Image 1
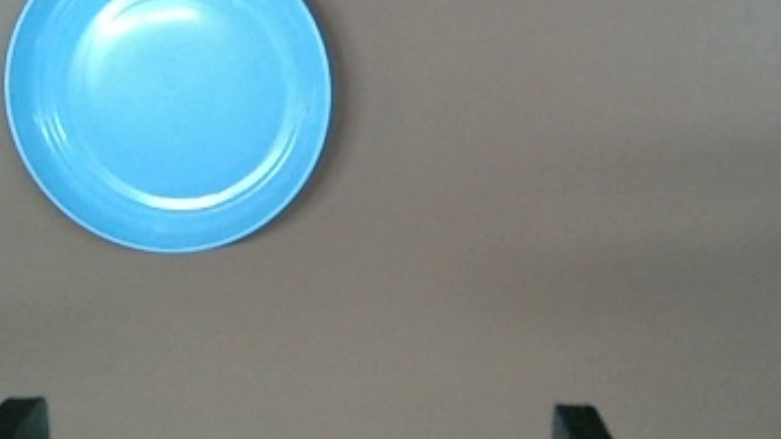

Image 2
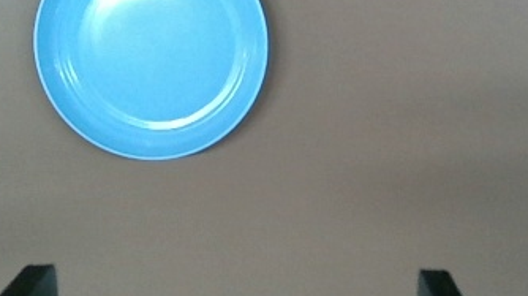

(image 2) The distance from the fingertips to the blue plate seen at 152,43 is 0.398 m.
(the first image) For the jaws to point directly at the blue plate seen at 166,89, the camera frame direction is up.
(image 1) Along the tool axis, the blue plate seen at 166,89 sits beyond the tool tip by 0.381 m.
